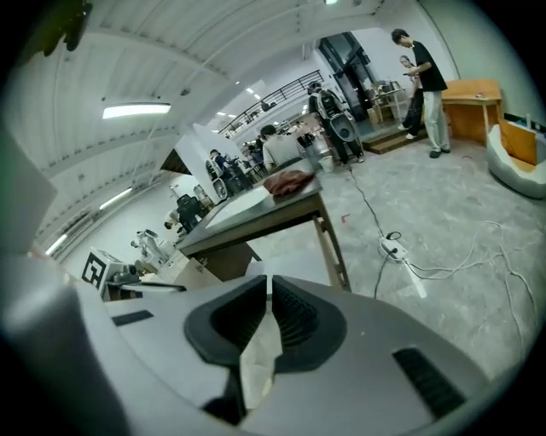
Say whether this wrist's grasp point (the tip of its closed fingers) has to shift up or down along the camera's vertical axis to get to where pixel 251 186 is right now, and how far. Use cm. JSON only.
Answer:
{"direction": "up", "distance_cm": 22.7}

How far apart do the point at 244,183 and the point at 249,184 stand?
3.3 centimetres

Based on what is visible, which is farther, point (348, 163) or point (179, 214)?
point (179, 214)

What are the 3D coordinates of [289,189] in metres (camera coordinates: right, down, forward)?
(0.053, -0.073, 0.378)

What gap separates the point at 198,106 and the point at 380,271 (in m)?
4.288

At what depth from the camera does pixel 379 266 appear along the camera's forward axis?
68.6 centimetres

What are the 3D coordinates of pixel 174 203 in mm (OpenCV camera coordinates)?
(-4118, -417, 4716)

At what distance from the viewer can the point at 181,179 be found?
4.852 metres

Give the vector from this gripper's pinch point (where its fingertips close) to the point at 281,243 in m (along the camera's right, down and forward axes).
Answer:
(0.121, 0.288, 1.324)

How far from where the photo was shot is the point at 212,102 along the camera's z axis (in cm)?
254.1

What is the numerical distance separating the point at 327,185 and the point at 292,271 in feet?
5.405

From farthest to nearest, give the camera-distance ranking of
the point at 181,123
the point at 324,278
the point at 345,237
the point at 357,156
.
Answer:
the point at 181,123, the point at 357,156, the point at 345,237, the point at 324,278

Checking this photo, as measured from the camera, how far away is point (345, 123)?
1.726 metres

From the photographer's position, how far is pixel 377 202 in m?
1.119

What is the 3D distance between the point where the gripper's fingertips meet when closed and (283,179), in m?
0.330

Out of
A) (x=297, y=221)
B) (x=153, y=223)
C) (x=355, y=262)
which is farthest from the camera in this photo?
(x=153, y=223)

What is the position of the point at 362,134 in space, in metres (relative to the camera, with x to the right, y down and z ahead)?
(2.264, -1.982, 2.556)

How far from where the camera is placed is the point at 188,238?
2.281 ft

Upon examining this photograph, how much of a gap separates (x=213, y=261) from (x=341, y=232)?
1098mm

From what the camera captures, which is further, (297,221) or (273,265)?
(273,265)

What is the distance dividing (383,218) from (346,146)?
2.011 meters

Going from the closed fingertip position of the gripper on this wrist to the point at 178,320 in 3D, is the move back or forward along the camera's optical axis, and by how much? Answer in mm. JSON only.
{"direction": "back", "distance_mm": 69}

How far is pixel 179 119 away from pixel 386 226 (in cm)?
450.8

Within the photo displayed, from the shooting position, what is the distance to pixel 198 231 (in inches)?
26.82

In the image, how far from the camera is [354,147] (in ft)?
6.572

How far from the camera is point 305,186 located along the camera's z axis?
370 millimetres

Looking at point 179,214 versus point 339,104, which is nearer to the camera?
point 339,104
